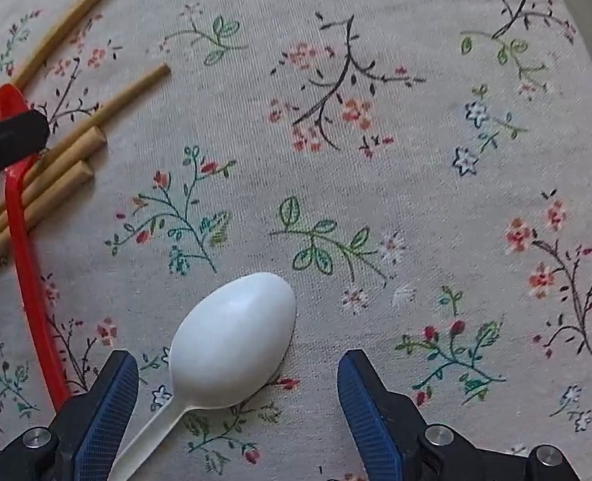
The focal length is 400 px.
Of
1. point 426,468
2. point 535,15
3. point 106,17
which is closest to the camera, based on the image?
point 426,468

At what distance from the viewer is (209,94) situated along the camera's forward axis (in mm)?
139

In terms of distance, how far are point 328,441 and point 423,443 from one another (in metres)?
0.070

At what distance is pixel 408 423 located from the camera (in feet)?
0.263

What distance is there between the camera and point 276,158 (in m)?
0.135

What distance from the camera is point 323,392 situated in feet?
0.436

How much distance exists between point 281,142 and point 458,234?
0.068m

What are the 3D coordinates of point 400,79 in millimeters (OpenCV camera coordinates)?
(38, -57, 130)

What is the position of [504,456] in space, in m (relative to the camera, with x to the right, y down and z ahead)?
(0.048, 0.046, 0.070)

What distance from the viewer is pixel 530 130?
12.2 cm

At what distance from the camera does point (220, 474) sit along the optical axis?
137mm

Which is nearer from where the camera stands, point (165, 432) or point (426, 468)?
point (426, 468)

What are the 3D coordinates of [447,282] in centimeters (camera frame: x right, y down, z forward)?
(5.1, 1.4, 12.8)

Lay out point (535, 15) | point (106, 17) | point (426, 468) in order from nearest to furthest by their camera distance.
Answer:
point (426, 468) → point (535, 15) → point (106, 17)

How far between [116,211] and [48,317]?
60mm

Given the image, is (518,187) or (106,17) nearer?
(518,187)

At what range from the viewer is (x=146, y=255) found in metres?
0.142

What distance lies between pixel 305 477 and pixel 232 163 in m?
0.120

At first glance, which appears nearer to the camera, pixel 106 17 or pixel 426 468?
pixel 426 468

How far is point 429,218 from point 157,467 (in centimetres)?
14.6

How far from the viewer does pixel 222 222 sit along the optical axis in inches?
5.43

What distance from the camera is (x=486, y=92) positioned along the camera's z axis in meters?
0.125

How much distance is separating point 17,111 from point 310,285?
151 millimetres
